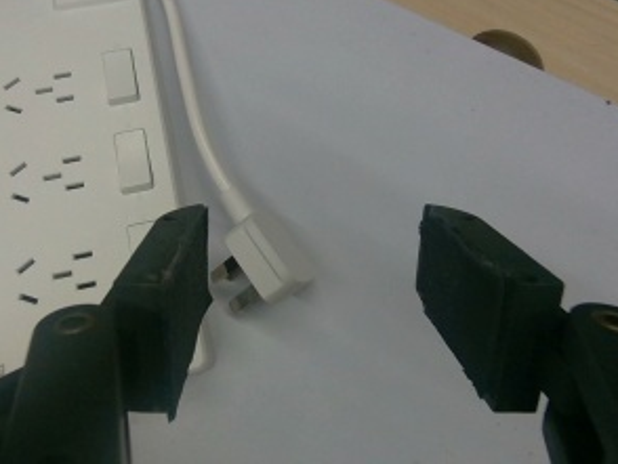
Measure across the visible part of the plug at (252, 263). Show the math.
Physical span ≈ 3.3 cm
Edge pixels: (229, 233), (280, 297)
Span in the image = √((280 − 229)² + (297 − 233)²) = 82 px
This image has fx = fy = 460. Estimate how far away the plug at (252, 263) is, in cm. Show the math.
Depth = focal length × physical span / span in the image = 460 × 3.3 / 82 = 18.5 cm
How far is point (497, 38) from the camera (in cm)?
27.8
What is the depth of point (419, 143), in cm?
23.2
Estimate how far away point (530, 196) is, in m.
0.224
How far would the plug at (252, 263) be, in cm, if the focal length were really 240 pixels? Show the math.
Depth = focal length × physical span / span in the image = 240 × 3.3 / 82 = 9.7 cm
